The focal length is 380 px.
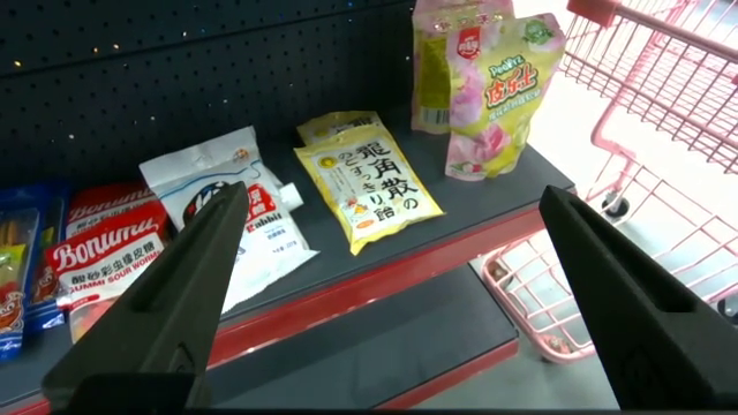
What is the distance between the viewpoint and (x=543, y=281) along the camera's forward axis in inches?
39.55

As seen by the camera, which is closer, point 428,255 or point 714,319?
point 714,319

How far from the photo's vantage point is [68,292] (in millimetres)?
386

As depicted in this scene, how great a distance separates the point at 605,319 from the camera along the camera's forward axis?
0.306ft

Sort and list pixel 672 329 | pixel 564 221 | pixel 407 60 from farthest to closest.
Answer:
1. pixel 407 60
2. pixel 564 221
3. pixel 672 329

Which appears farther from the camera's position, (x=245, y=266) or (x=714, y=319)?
(x=245, y=266)

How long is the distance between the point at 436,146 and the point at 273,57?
0.883 feet

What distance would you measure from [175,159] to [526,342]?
83.4cm

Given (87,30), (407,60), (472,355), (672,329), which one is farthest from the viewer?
(472,355)

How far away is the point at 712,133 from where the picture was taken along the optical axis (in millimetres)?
403

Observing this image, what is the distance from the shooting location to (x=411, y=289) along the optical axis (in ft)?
2.80

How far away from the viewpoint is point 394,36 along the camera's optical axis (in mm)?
571

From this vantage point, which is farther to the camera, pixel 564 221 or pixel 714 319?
pixel 564 221

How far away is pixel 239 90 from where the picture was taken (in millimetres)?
526

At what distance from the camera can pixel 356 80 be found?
596 millimetres

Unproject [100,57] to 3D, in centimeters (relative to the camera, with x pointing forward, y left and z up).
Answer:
(43.0, 30.8, 18.1)

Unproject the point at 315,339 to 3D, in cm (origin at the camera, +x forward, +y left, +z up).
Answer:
(78.0, 11.0, -25.8)

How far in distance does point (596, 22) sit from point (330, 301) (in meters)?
0.47

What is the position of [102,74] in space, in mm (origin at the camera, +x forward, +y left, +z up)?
(441, 314, 166)

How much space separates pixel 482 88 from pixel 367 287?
27.6 centimetres

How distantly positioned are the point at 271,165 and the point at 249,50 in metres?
0.16

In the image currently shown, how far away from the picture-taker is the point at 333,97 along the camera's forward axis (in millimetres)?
600

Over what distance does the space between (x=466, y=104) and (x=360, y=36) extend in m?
0.20
